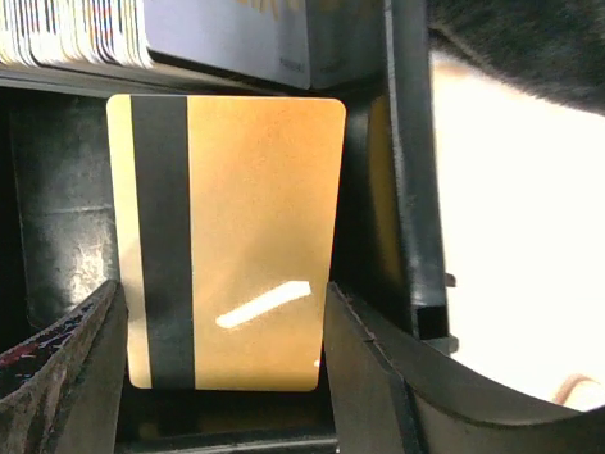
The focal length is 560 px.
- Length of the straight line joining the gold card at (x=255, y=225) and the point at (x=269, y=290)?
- It comes to 1.9 centimetres.
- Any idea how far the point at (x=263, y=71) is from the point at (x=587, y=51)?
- Looks like 8.1 centimetres.
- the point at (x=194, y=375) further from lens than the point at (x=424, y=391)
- Yes.
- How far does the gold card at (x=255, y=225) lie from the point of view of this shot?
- The camera is 13.4 centimetres from the gold card at (x=255, y=225).
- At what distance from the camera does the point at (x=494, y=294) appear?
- 20.6 centimetres.
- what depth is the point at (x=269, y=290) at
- That's 14.2 centimetres.
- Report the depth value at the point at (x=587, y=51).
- Close to 14.1 centimetres.
